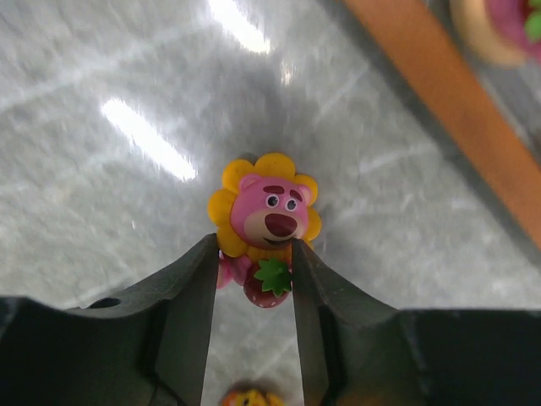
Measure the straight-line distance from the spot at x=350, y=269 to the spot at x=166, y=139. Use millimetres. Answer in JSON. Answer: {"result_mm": 123}
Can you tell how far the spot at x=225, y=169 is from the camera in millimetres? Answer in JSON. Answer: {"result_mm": 155}
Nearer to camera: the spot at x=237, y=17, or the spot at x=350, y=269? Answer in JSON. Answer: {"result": "spot at x=237, y=17"}
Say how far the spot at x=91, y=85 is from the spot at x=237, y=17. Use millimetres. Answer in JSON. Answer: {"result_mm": 72}
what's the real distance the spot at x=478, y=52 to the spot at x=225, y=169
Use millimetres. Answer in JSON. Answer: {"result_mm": 113}
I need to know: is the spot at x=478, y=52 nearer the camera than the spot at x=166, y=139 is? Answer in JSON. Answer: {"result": true}
